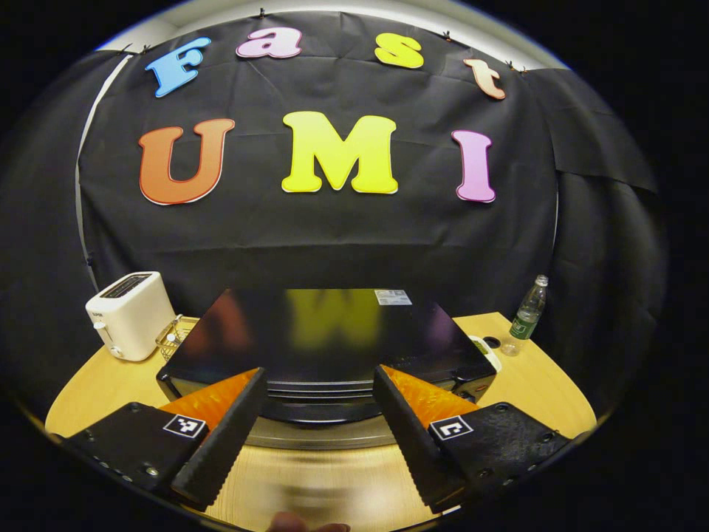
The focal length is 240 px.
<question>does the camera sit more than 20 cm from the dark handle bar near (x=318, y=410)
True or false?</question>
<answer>False</answer>
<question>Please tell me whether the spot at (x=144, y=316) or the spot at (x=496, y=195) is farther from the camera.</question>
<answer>spot at (x=496, y=195)</answer>
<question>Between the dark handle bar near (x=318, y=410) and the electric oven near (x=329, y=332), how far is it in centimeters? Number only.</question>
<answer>9.4</answer>
